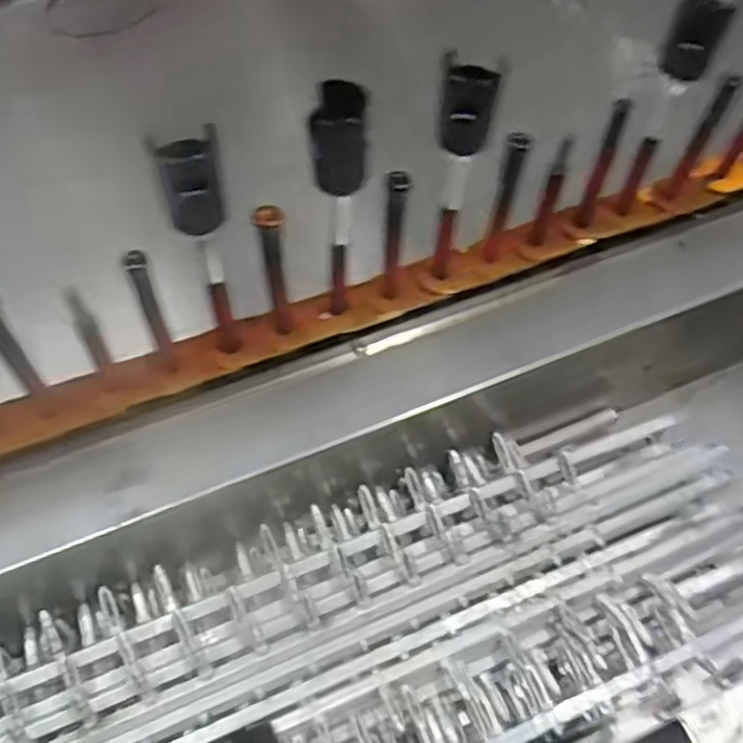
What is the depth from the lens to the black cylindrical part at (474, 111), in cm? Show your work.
Edge pixels: (474, 64), (454, 155)
Physical size across the view ≈ 6.6 cm
Size in the image = √((474 − 454)² + (155 − 64)²) = 93 px
Focal length ≈ 740 px
Distance = focal length × physical size / size in the image = 740 × 6.6 / 93 = 52.5 cm
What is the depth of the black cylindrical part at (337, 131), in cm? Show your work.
Edge pixels: (337, 79), (337, 197)
Physical size across the view ≈ 7.9 cm
Size in the image = 197 − 79 = 118 px
Distance = focal length × physical size / size in the image = 740 × 7.9 / 118 = 49.5 cm
